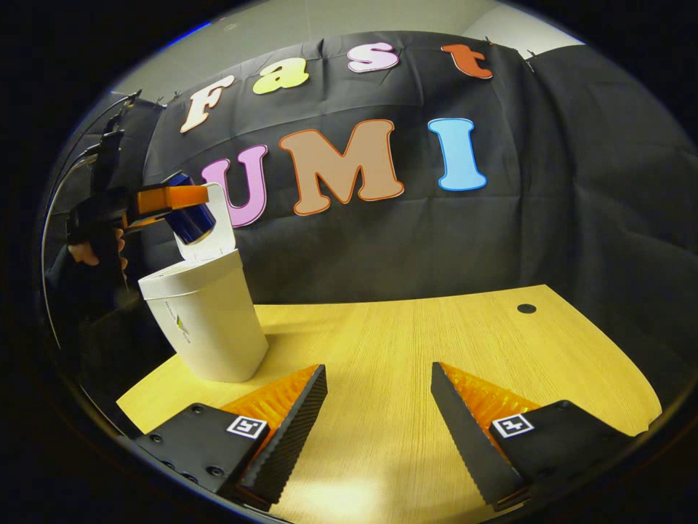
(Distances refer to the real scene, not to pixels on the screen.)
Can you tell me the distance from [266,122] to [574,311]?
1.105 metres

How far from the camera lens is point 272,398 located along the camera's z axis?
97 millimetres

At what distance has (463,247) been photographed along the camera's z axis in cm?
64.9

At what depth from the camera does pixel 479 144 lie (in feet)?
1.841

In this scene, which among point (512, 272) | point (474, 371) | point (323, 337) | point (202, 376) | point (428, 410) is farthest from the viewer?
point (512, 272)

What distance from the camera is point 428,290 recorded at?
70.2 cm

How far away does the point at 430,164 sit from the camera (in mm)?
608

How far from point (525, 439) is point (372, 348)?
42.7cm

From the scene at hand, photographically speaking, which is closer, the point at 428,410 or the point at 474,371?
the point at 428,410

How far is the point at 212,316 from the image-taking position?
0.335 m

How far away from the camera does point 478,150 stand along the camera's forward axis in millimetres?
566

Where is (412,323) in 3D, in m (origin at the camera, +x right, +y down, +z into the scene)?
(0.145, 0.158, 0.519)

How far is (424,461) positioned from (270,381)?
31.5 cm

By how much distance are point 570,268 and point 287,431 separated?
0.953 m

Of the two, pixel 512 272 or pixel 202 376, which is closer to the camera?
pixel 202 376

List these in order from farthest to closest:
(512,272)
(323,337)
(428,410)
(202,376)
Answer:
(512,272)
(323,337)
(202,376)
(428,410)

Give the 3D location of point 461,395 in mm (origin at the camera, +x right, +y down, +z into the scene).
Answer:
(55, 75, 92)

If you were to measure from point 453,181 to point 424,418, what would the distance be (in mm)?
650

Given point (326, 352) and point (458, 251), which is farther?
point (458, 251)

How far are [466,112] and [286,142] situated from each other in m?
0.569

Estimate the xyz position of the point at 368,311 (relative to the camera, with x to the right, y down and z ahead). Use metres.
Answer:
(0.053, 0.148, 0.622)

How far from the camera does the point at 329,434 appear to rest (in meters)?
0.243

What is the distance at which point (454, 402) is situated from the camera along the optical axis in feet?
0.294
